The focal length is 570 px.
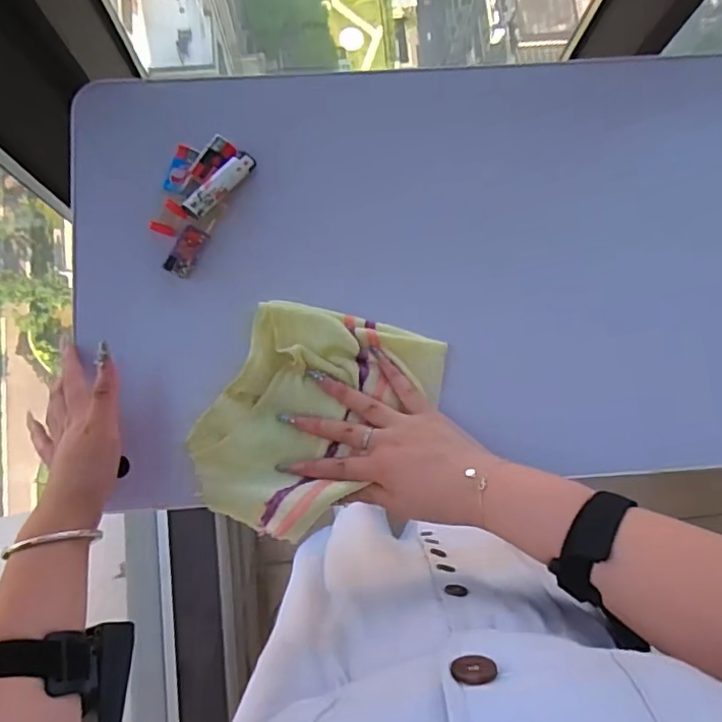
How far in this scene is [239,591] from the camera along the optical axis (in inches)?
42.90

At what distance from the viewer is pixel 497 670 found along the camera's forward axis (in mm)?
209

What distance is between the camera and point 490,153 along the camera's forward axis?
2.942ft

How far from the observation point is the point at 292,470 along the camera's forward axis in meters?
0.48

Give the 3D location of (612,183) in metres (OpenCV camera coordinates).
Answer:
(0.385, -0.271, 0.872)

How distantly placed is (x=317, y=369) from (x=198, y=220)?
17.1cm

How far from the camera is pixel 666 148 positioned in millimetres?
797

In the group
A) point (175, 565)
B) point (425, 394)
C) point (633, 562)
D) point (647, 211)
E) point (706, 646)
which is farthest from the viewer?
point (175, 565)

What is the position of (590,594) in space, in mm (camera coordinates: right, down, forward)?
(144, 147, 358)

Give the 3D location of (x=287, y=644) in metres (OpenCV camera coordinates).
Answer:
(-0.060, 0.231, 0.465)

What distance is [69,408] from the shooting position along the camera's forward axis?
0.46 meters

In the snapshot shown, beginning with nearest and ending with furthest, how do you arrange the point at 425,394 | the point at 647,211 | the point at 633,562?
the point at 633,562 < the point at 425,394 < the point at 647,211

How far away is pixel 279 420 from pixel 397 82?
612 mm

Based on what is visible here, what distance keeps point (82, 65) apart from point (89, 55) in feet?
0.06

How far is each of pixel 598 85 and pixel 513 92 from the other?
11.8 centimetres

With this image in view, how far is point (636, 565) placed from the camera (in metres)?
0.33

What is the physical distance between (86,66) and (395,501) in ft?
1.77

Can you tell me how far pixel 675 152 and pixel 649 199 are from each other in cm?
7.6

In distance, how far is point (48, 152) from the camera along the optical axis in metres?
0.63

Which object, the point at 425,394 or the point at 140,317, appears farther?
the point at 140,317

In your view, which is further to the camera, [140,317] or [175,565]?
[175,565]

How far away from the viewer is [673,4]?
0.58m

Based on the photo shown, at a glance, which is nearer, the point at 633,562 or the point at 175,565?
the point at 633,562
